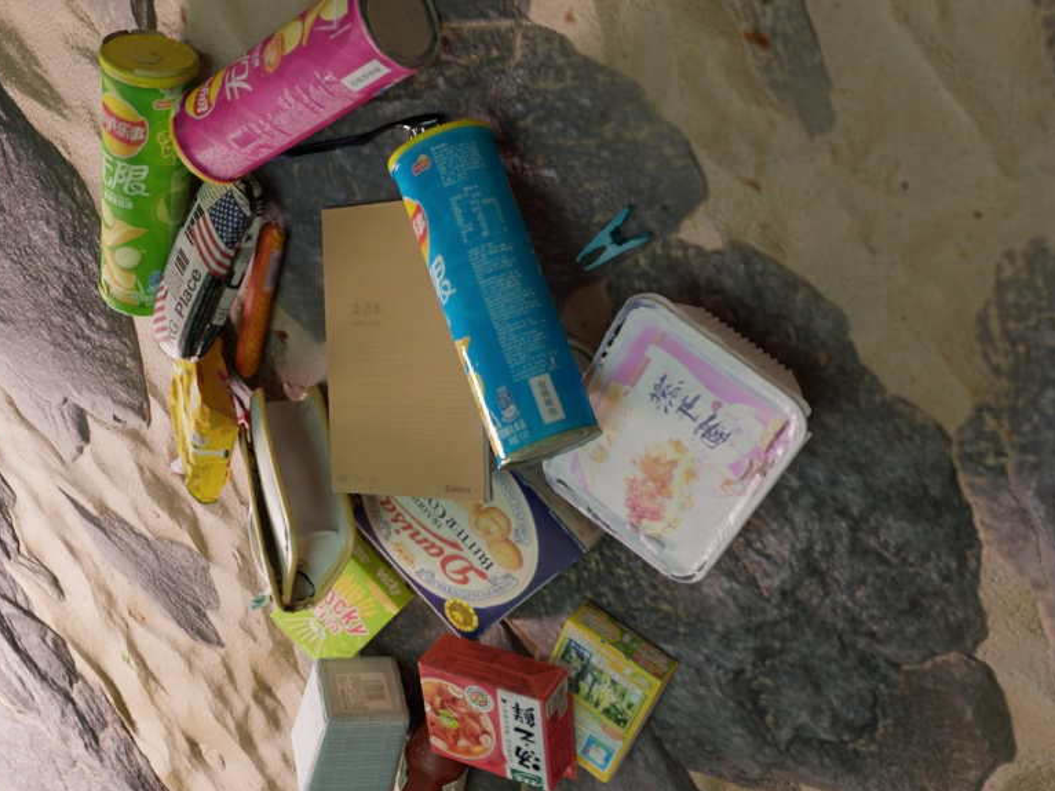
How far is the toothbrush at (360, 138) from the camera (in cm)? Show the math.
Opposite edges: (277, 158), (446, 117)
Real size across the line of sight: about 12.2 cm
Size in the image = sqrt((446 - 277)^2 + (158 - 117)^2) = 174 px
Focal length: about 1260 px
Distance from the camera = focal length * real size / size in the image = 1260 * 12.2 / 174 = 88.3 cm
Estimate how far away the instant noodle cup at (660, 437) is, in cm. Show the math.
Opposite edges: (746, 338), (607, 533)
Real size across the line of sight: about 15.3 cm
Size in the image = sqrt((746 - 607)^2 + (533 - 338)^2) = 239 px
Distance from the camera = focal length * real size / size in the image = 1260 * 15.3 / 239 = 80.7 cm
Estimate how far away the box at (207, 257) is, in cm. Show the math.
Opposite edges: (238, 180), (175, 359)
Real size across the line of sight: about 14.8 cm
Size in the image = sqrt((238 - 175)^2 + (359 - 180)^2) = 190 px
Distance from the camera = focal length * real size / size in the image = 1260 * 14.8 / 190 = 98.1 cm
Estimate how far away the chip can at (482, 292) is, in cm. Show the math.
Opposite edges: (433, 126), (552, 456)
Real size across the line of sight: about 22.1 cm
Size in the image = sqrt((552 - 433)^2 + (456 - 126)^2) = 351 px
Distance from the camera = focal length * real size / size in the image = 1260 * 22.1 / 351 = 79.3 cm
